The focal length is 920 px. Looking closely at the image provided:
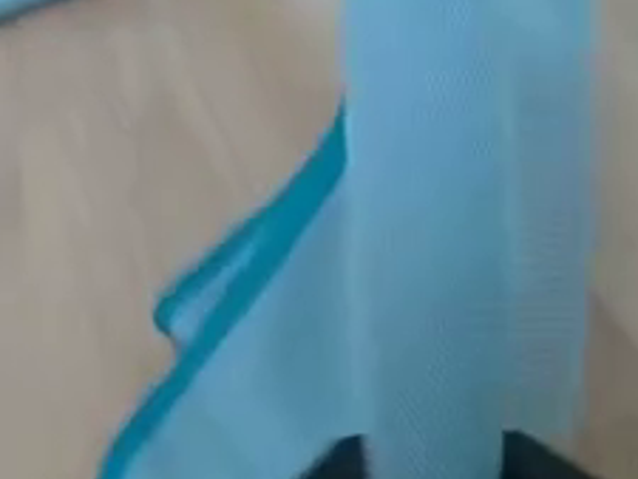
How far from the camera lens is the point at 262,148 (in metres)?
0.288

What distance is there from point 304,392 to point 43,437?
3.15 inches

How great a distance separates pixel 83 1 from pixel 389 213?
0.350m

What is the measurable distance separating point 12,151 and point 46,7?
10.3 cm

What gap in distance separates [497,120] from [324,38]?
0.722ft

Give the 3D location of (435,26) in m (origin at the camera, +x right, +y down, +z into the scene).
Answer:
(0.013, -0.023, 0.101)

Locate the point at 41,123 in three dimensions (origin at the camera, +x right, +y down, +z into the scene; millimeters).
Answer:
(-107, -44, 361)

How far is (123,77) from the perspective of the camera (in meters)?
0.355

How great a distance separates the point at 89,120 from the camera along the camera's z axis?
0.345 meters

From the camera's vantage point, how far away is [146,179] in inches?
11.97

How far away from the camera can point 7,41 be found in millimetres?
425

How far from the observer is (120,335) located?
258 millimetres

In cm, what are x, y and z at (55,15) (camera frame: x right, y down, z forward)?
(-11.7, -9.9, 42.0)

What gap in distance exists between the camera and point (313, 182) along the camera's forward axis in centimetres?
25.7

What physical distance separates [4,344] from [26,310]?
13 millimetres

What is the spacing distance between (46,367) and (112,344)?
0.022 meters

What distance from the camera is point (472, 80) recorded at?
10.0cm

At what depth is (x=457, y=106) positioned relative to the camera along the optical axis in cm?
10.0
